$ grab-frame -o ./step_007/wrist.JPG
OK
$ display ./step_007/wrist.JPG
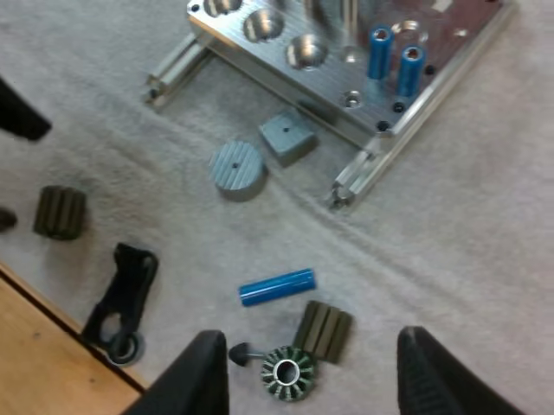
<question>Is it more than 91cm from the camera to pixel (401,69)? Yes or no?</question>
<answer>no</answer>
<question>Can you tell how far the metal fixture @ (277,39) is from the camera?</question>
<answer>49.4cm</answer>
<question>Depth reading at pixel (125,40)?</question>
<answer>58.5cm</answer>
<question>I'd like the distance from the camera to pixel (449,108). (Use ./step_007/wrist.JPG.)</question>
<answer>51.2cm</answer>
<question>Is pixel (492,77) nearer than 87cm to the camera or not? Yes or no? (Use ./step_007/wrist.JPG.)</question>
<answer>yes</answer>
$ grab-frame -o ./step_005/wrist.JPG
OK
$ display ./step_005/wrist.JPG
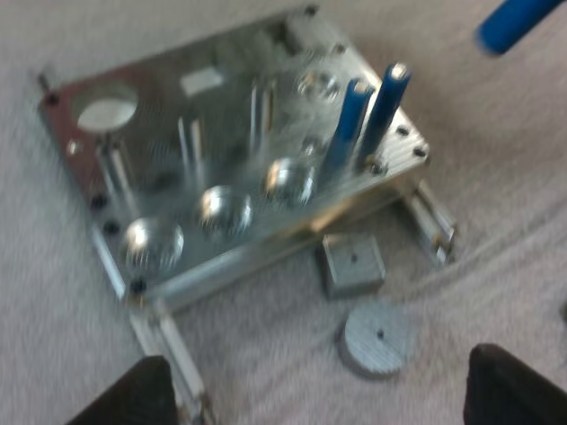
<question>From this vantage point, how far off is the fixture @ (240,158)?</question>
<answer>40.1cm</answer>
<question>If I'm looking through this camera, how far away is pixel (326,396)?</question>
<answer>37.8cm</answer>
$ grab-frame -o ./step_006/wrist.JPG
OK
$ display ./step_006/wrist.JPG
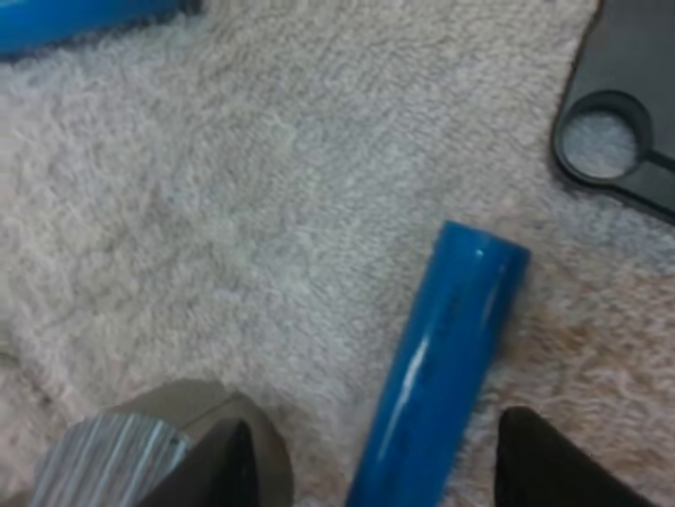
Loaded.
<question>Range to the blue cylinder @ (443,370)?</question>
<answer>12.3cm</answer>
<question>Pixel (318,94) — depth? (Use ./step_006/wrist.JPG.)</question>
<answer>14.3cm</answer>
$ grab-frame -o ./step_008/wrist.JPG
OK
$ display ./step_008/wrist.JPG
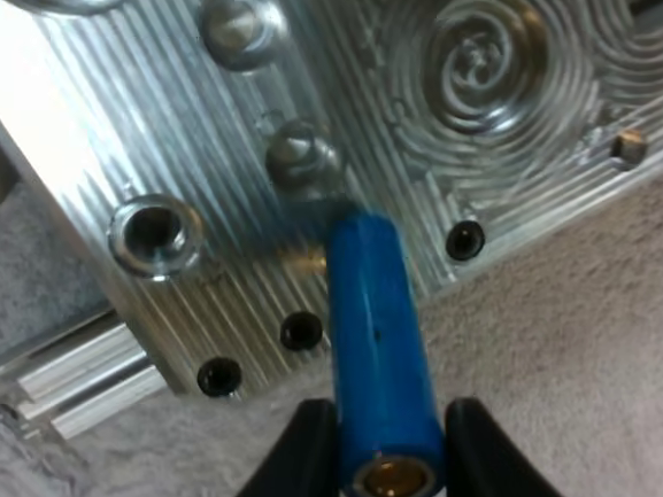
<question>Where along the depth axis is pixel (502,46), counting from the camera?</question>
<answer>15.9cm</answer>
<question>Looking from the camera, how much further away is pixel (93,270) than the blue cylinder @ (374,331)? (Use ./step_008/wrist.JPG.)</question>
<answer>3.7cm</answer>
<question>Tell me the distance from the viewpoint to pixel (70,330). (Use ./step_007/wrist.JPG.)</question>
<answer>47.5cm</answer>
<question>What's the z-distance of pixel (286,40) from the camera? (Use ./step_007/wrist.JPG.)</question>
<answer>49.2cm</answer>
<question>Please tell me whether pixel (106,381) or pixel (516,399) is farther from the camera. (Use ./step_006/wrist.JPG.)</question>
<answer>pixel (106,381)</answer>
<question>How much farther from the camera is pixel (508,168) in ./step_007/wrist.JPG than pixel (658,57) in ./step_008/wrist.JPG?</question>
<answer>31.5cm</answer>
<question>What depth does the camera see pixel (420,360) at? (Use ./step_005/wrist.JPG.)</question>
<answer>39.5cm</answer>
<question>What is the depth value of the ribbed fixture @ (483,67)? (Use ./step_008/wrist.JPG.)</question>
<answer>15.9cm</answer>
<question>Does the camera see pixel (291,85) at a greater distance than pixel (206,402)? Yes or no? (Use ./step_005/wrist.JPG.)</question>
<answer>yes</answer>
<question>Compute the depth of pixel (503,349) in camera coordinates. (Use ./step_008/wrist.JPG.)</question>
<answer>25.5cm</answer>
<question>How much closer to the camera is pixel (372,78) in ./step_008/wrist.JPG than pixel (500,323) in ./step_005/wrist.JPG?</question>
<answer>25.9cm</answer>
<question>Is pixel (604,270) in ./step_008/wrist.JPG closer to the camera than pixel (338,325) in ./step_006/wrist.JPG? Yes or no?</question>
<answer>no</answer>
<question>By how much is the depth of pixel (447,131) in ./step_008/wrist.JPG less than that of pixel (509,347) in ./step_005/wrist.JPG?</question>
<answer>24.3cm</answer>
